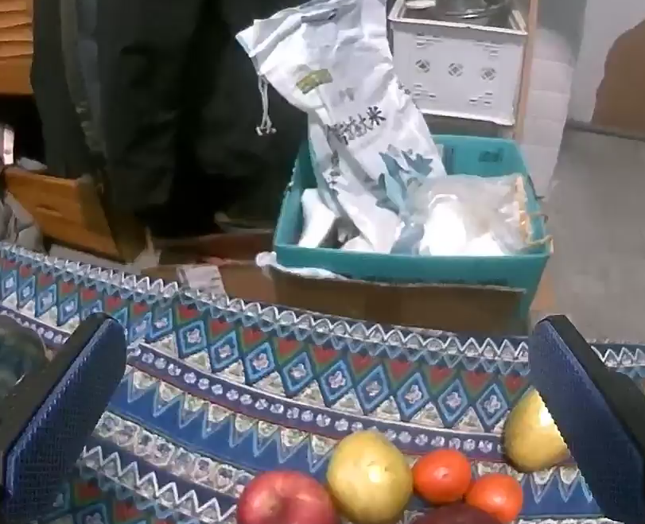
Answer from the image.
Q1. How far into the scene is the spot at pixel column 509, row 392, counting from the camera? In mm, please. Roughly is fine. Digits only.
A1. 418

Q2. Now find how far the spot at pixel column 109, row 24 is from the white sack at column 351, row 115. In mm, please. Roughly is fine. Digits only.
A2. 357

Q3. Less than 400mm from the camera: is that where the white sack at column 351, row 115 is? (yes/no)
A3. No

